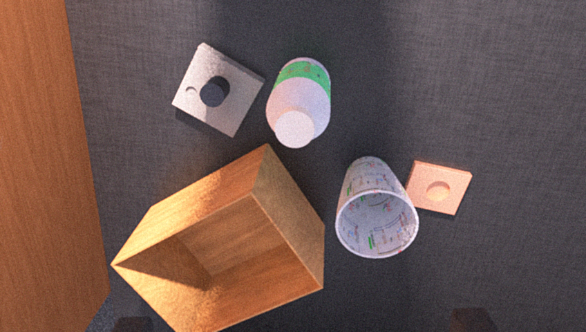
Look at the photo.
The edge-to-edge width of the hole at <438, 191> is 2.6 cm.
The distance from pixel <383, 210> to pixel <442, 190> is 7.5 cm.
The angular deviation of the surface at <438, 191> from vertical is 90 degrees.
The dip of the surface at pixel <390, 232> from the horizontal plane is 83 degrees.
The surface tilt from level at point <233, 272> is 90 degrees.
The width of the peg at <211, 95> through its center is 2.3 cm.
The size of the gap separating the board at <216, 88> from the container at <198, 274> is 2.8 cm.
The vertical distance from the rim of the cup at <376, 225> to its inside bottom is 9.3 cm.
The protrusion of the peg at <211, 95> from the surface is 2.8 cm.
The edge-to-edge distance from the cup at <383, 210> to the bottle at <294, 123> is 6.3 cm.
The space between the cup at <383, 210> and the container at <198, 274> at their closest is 3.8 cm.
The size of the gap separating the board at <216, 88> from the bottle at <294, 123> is 1.2 cm.
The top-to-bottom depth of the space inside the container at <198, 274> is 10.5 cm.
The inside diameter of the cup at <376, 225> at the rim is 7.1 cm.
